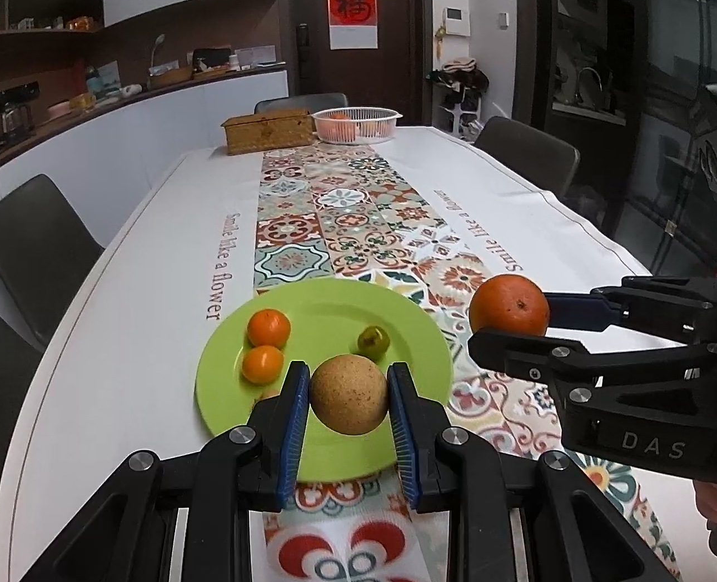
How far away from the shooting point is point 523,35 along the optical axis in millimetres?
1338

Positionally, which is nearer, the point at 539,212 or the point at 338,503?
the point at 338,503

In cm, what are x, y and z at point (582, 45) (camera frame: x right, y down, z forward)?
(189.6, -202.7, 182.0)

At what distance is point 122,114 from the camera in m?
1.264

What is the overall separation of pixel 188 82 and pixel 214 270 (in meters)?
1.681

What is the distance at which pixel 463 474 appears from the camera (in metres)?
0.068

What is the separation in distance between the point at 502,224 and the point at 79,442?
637mm

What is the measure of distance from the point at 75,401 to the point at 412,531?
0.342m

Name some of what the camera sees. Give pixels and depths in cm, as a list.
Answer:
- green fruit [373,340]: 29.2 cm
- white basket [356,123]: 86.1 cm
- green plate [424,352]: 29.6 cm
- wicker box [269,131]: 87.9 cm
- round tan fruit [348,394]: 10.9 cm

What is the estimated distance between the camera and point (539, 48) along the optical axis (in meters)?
1.374

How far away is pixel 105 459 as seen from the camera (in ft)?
0.695

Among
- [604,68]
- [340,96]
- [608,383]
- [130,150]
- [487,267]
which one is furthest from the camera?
[604,68]

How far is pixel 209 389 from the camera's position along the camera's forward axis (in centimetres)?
26.0

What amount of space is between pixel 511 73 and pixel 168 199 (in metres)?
1.911

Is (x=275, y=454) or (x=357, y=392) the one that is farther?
(x=357, y=392)

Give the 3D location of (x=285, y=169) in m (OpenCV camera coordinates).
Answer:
(-0.171, -0.287, 0.757)

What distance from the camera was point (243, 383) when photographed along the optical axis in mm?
278

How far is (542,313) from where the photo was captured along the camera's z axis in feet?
0.461
